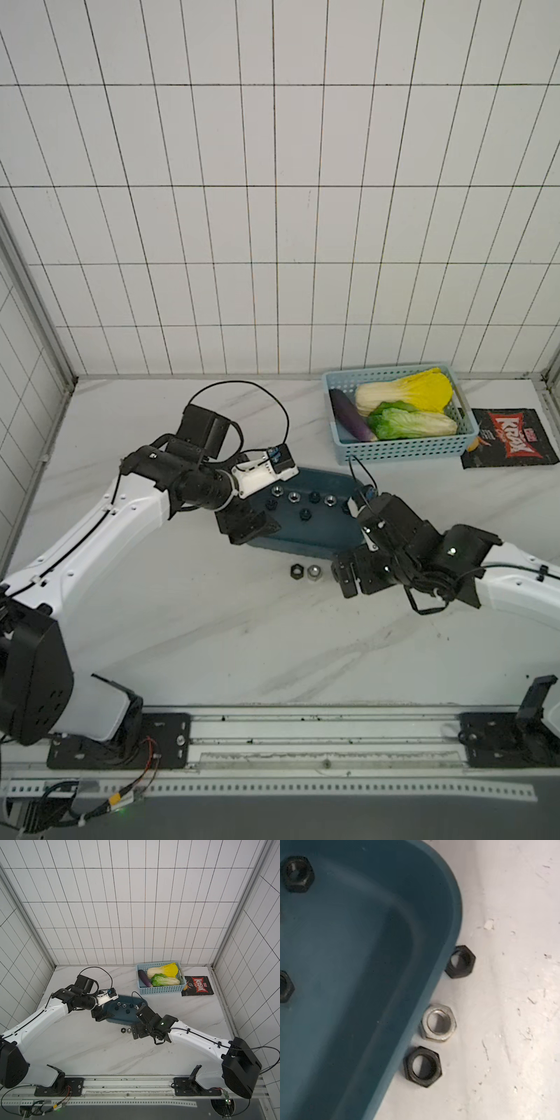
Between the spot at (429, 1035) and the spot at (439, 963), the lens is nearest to the spot at (439, 963).
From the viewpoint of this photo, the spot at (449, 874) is 23.3 centimetres away.
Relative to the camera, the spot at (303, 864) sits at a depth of 26.2 centimetres.
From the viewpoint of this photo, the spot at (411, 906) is 28.1 centimetres away.
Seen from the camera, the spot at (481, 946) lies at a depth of 29.5 centimetres.
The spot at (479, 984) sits 28.9 centimetres from the camera.
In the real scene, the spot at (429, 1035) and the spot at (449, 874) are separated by 10.1 centimetres, point to point.
